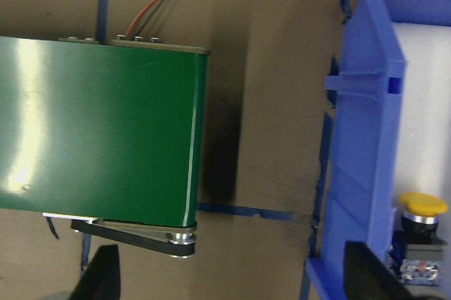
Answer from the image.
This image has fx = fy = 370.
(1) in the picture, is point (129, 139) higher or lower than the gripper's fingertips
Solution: higher
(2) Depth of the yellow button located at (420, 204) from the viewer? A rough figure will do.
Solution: about 32 cm
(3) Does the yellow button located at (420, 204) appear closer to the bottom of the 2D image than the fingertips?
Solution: no
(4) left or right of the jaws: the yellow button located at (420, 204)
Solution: right
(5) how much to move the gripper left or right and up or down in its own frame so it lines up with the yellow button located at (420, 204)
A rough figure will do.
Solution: right 18 cm, then down 4 cm
